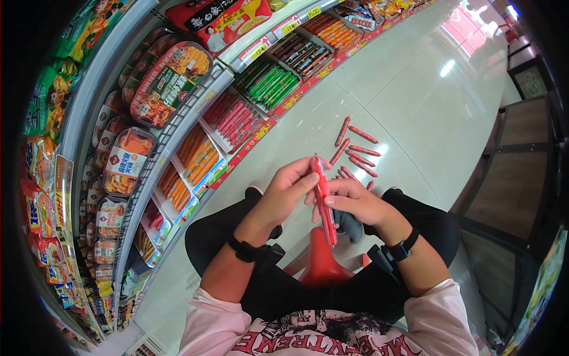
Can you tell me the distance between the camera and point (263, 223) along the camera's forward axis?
30.2 centimetres

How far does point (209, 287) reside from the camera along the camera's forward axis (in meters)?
0.301

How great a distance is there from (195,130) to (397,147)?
0.987 metres

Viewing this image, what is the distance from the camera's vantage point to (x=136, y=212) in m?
0.433

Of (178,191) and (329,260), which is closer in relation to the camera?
(329,260)

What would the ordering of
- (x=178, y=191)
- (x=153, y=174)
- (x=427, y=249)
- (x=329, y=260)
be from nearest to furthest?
(x=427, y=249), (x=153, y=174), (x=329, y=260), (x=178, y=191)

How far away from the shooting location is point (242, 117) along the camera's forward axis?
2.305 ft

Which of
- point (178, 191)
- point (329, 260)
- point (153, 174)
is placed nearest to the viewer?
point (153, 174)

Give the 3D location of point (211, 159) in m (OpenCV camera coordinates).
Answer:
(-0.343, -0.099, 0.683)

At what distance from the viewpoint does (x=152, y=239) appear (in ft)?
2.432

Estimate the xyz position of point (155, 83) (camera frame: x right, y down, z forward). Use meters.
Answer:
(-0.311, -0.223, 0.265)

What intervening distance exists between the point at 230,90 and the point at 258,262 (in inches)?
28.87

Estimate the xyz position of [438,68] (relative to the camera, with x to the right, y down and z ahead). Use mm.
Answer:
(1008, -820, 783)

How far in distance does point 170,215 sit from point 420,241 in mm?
960

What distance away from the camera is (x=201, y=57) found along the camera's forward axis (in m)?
0.300

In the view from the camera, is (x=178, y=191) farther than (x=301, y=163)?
Yes

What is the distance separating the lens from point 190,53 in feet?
0.892

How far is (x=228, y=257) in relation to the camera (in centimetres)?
31.1

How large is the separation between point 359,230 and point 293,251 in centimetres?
68.7

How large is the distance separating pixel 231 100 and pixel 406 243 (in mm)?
807

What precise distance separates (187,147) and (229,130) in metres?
0.224

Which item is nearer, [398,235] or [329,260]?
[398,235]

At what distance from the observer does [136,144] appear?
1.052 ft
